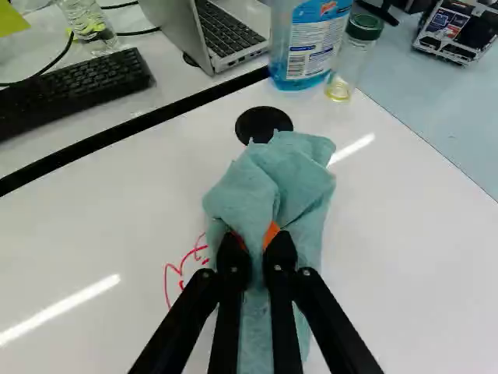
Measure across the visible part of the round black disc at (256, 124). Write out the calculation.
Physical span: about 8.8 cm
Opposite edges: (235, 127), (291, 121)
Span in the image = sqrt((291 - 235)^2 + (127 - 121)^2) = 56 px
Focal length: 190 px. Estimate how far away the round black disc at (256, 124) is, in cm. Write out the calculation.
Distance = focal length * physical span / span in the image = 190 * 8.8 / 56 = 29.9 cm
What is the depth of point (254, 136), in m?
0.28
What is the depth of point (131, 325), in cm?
18.2
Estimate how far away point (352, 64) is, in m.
0.26
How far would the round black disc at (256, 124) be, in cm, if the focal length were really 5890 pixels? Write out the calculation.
Distance = focal length * physical span / span in the image = 5890 * 8.8 / 56 = 925.6 cm
